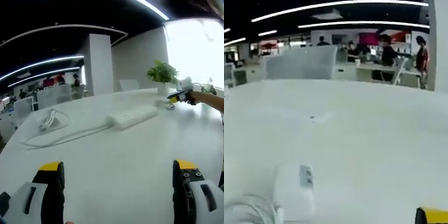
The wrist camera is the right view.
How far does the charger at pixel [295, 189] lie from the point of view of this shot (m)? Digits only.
0.133
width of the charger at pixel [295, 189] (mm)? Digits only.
32
